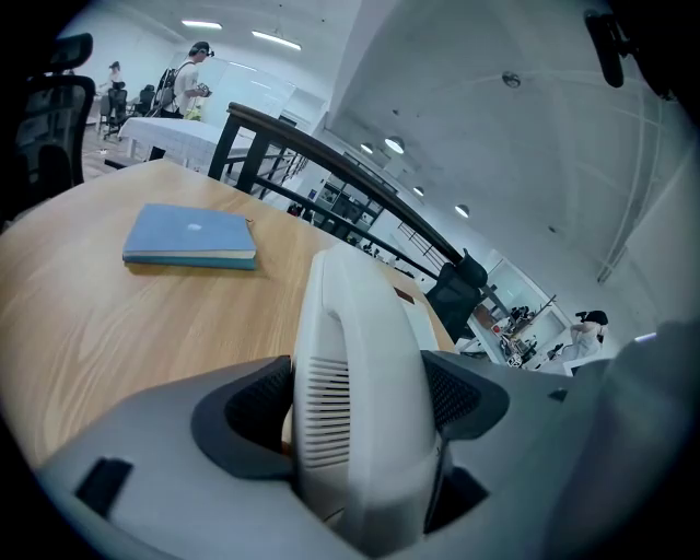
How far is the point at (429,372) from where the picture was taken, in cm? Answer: 7.1 cm
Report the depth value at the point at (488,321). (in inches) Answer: 44.7 in
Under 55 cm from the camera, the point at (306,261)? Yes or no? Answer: yes
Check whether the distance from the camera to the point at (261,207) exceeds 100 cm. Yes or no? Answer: no
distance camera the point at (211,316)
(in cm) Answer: 17.9 cm
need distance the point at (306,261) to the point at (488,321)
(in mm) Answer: 1522 mm
